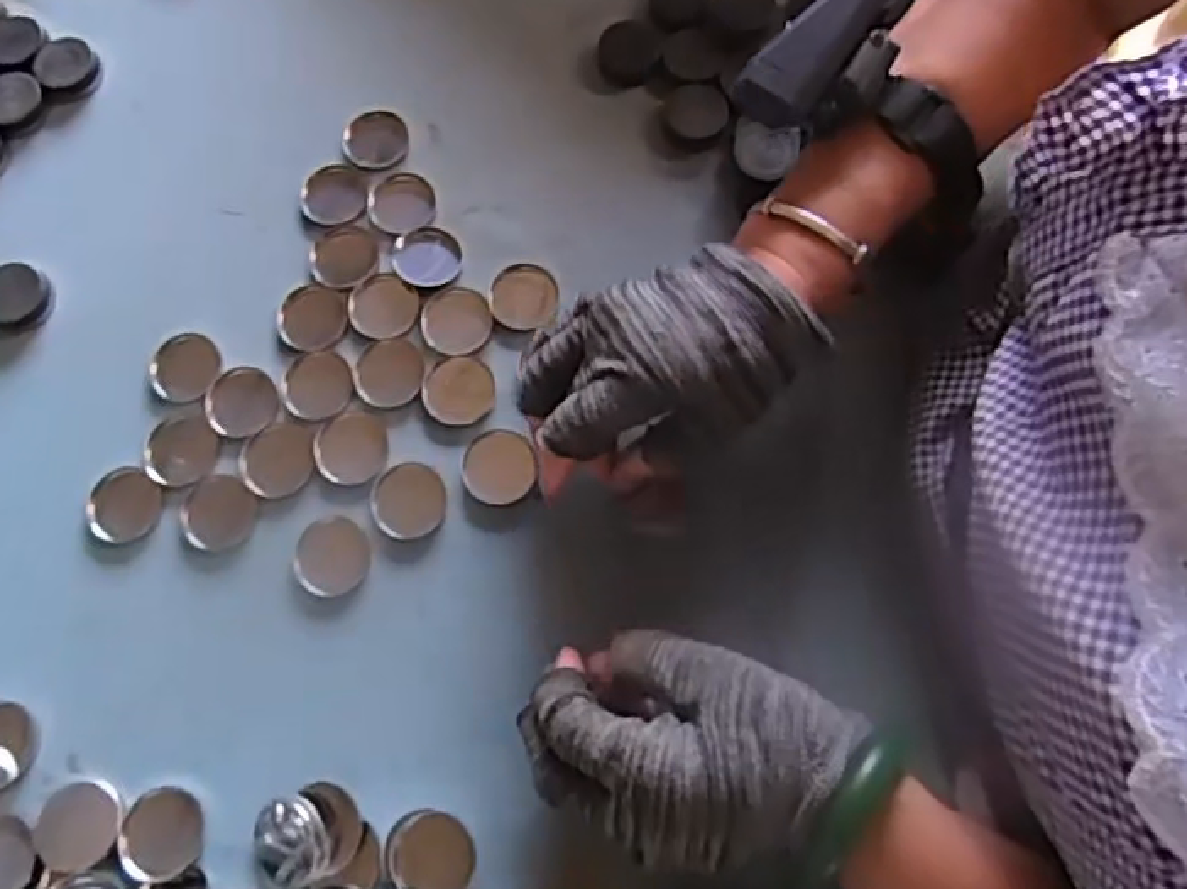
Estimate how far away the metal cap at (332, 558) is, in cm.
44.9
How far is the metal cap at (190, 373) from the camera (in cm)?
48.6
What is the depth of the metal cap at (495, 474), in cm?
45.6
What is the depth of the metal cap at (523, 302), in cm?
49.4
